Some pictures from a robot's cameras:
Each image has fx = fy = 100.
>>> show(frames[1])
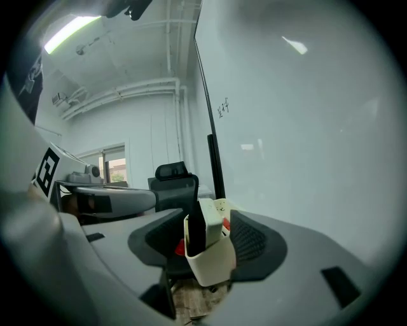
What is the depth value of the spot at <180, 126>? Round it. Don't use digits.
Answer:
One hundred eighty-two centimetres
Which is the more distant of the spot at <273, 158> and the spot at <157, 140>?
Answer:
The spot at <157, 140>
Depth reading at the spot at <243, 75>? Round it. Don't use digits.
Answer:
Ten centimetres
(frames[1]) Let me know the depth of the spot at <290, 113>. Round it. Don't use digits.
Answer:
Six centimetres
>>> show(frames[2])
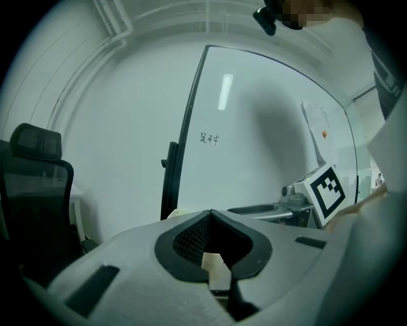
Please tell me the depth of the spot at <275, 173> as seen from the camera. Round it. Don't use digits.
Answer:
Twenty-three centimetres
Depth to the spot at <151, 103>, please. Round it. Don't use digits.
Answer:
Sixty-two centimetres
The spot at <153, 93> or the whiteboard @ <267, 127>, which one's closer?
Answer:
The whiteboard @ <267, 127>
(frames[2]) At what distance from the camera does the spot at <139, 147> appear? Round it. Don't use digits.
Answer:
Fifty-eight centimetres
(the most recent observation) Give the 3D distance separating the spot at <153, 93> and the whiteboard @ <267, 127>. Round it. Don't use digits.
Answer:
Eighty-seven centimetres
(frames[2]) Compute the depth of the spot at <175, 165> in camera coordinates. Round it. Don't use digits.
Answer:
Twenty-three centimetres
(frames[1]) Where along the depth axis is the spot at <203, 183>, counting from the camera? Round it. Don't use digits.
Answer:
One hundred seventy-nine centimetres
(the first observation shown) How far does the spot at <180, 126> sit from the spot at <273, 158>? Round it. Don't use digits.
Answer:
One hundred ninety-six centimetres
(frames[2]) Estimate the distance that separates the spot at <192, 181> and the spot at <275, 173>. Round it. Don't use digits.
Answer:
Twenty-three centimetres
